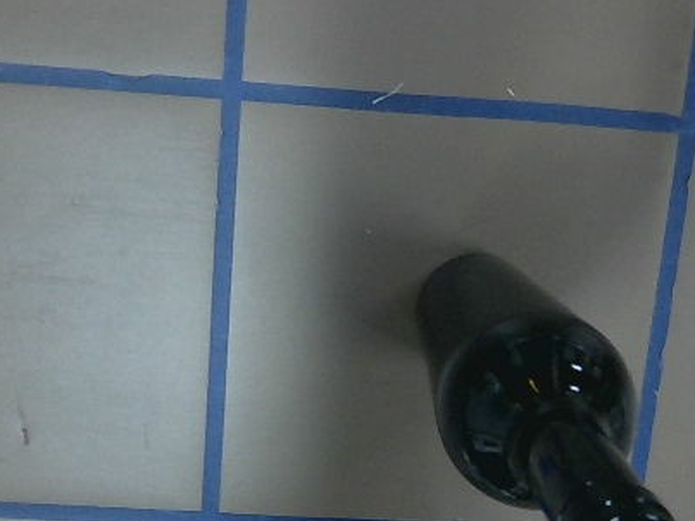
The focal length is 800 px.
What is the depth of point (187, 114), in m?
0.411
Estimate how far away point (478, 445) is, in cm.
27.4
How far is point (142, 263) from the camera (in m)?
0.424
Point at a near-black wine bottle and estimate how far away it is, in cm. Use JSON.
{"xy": [532, 387], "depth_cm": 26.8}
